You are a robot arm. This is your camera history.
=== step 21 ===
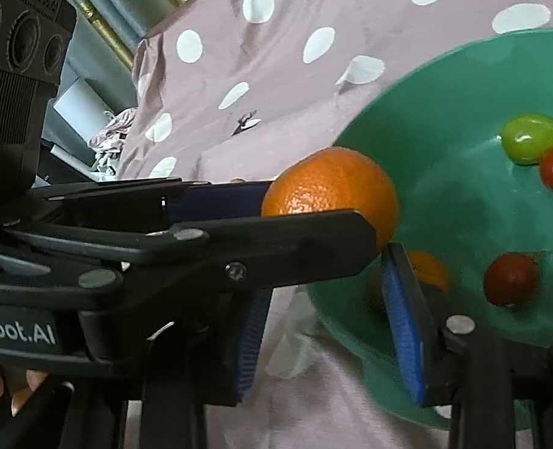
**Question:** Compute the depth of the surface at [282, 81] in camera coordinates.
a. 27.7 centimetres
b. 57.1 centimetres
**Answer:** b

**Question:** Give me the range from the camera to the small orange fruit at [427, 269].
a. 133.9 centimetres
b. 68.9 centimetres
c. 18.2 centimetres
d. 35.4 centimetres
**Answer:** c

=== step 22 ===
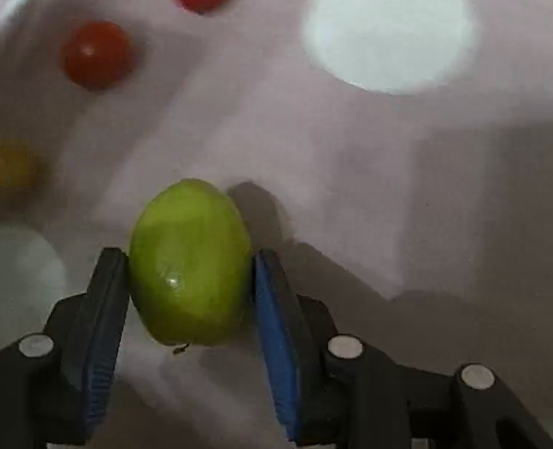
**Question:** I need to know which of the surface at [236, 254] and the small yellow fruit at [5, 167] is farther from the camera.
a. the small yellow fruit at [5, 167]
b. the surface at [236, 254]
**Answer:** a

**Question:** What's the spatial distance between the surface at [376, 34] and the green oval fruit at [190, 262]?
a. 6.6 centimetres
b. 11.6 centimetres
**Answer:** b

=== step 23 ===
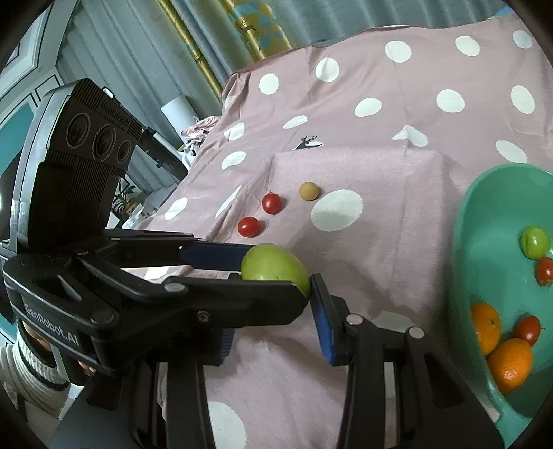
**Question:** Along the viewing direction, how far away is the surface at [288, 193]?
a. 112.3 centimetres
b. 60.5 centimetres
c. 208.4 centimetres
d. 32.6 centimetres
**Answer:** d

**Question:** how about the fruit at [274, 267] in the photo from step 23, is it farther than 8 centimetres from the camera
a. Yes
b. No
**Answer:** a

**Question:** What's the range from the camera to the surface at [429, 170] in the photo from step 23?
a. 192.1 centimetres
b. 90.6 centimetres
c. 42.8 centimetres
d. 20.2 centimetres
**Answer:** d

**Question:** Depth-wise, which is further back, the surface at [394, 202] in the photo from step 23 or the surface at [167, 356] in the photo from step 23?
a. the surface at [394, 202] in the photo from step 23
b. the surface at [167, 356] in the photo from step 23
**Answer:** a

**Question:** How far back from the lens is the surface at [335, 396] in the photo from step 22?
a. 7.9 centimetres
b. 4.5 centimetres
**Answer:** a

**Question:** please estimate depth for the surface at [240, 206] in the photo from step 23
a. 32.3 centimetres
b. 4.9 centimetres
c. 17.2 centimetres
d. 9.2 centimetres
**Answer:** a

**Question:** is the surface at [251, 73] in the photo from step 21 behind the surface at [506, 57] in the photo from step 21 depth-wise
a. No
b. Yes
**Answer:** b

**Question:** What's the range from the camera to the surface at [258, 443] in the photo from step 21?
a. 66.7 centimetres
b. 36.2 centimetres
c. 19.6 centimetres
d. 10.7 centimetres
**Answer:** c

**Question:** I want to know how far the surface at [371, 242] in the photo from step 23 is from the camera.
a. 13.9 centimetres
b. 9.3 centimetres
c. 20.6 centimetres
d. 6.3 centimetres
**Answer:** c

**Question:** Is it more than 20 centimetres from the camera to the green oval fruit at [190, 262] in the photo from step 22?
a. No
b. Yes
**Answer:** a

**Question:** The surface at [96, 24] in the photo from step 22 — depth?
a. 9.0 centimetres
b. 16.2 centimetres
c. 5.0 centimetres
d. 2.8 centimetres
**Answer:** b

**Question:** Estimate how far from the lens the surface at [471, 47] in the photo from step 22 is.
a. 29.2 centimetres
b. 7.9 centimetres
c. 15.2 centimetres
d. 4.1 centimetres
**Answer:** c

